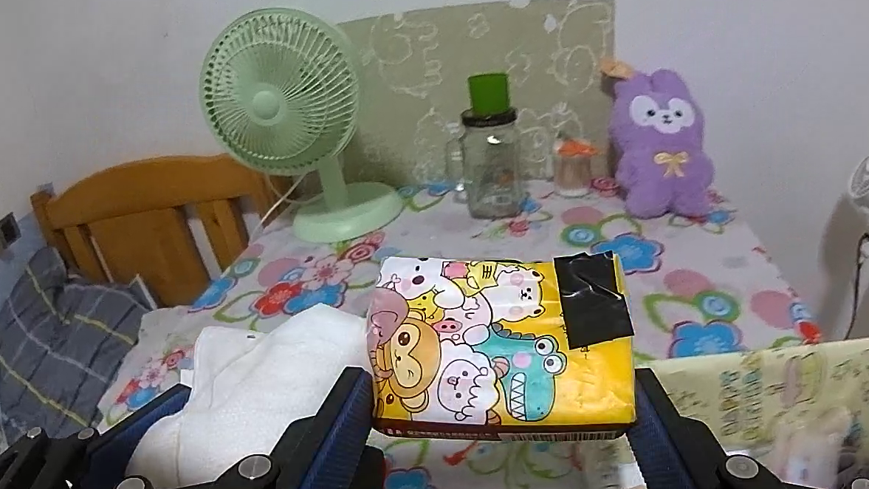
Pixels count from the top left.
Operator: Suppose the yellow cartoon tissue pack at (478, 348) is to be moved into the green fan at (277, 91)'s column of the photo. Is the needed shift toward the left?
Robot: Yes.
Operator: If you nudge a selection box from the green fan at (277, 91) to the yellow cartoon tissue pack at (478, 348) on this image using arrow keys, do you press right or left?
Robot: Right.
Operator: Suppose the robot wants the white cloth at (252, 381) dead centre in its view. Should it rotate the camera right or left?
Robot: Left.
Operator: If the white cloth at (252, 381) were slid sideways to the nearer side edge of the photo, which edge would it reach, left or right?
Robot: Left.
